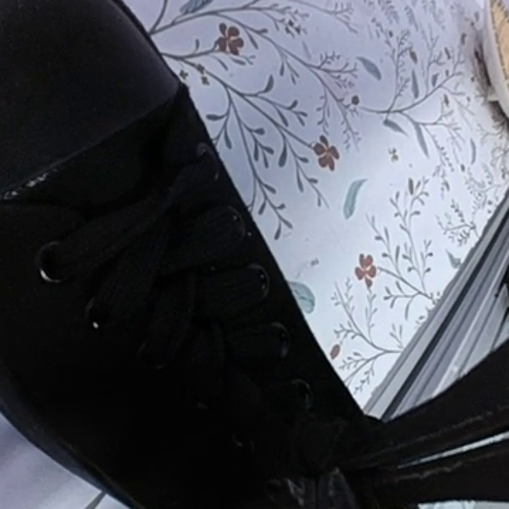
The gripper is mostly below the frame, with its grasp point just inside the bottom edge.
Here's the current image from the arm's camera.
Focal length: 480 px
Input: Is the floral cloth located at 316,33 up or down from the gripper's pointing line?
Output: up
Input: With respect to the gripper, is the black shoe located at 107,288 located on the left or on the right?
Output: left
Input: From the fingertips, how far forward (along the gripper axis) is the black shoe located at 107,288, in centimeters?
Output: 2.2 cm
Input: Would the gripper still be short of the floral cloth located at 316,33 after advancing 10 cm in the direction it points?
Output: yes
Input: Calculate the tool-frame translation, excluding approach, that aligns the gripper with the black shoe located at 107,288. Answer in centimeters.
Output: 4.5 cm to the left, 3.7 cm up
